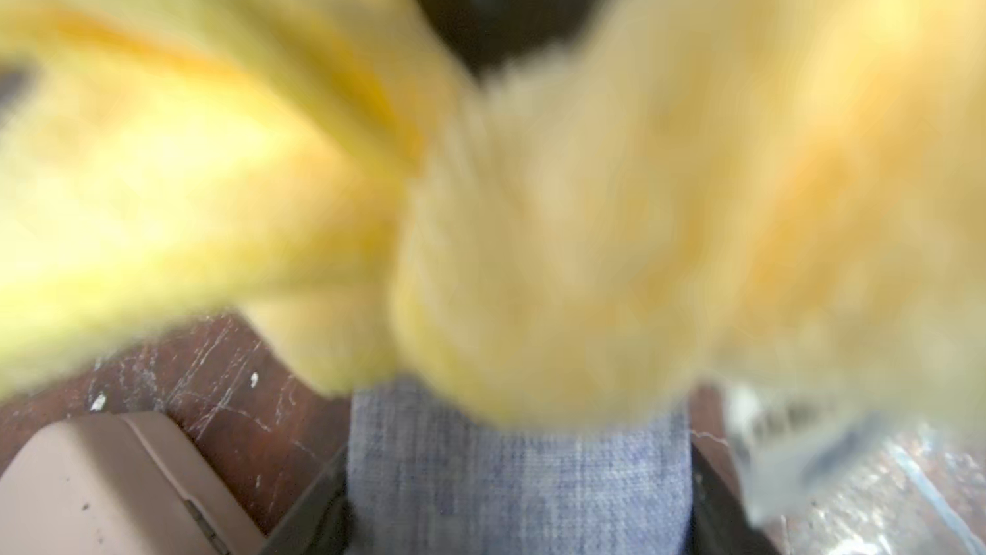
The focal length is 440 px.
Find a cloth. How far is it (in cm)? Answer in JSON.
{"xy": [585, 532], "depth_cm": 7.0}
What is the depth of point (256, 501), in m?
0.126
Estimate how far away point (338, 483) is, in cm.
8.5
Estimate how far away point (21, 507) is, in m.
0.111
